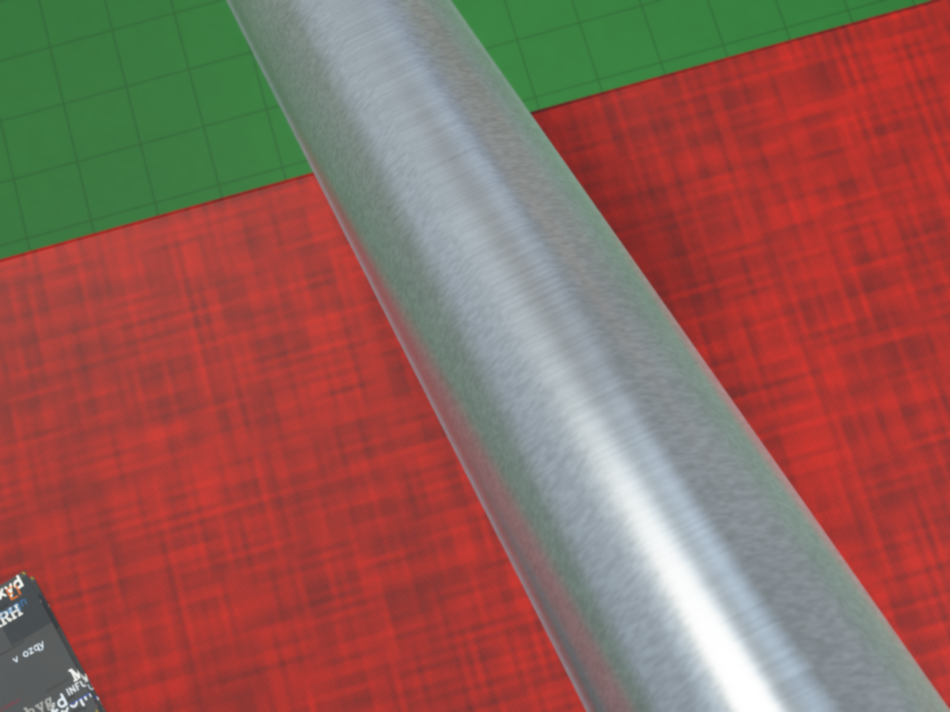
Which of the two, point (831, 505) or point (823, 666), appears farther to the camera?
point (831, 505)

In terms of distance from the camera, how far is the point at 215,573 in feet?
1.950

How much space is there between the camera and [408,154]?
0.341 meters

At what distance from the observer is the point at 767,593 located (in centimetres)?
25.0

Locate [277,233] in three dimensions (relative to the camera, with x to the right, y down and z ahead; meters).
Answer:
(-0.067, -0.041, 0.626)

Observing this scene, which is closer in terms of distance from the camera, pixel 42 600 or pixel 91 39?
pixel 42 600

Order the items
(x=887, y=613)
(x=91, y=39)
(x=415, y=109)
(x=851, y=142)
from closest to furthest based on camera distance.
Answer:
(x=415, y=109)
(x=887, y=613)
(x=851, y=142)
(x=91, y=39)

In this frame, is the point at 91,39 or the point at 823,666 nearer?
the point at 823,666

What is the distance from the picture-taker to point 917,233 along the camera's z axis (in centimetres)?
61.6

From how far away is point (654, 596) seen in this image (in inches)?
10.07

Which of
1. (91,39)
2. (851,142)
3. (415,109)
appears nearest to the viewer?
(415,109)

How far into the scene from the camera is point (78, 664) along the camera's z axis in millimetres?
587

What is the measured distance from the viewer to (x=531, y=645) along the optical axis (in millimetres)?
584

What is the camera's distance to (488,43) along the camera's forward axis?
4.443 ft

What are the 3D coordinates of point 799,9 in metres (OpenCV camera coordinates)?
(0.237, -0.253, 1.351)

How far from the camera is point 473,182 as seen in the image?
32.9 centimetres

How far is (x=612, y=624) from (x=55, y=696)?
0.356m

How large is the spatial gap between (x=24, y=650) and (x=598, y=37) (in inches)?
34.22

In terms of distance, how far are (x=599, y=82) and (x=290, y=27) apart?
3.179 feet

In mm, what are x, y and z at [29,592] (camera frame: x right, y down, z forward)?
(-141, 75, 584)

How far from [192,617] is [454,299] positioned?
305 millimetres

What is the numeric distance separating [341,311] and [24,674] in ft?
0.507
